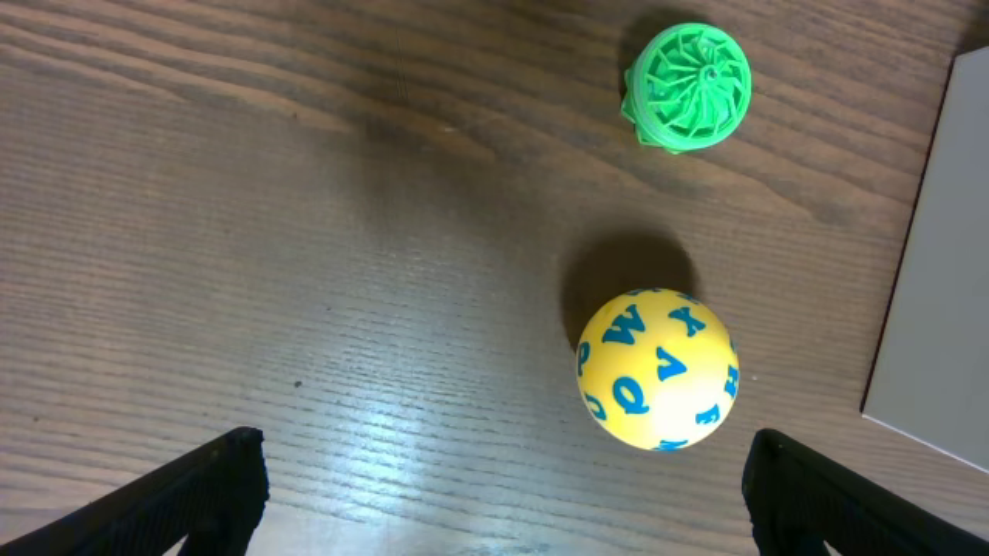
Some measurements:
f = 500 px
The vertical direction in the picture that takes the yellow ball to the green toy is up.
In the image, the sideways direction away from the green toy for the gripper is left.
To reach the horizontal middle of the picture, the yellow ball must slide left.
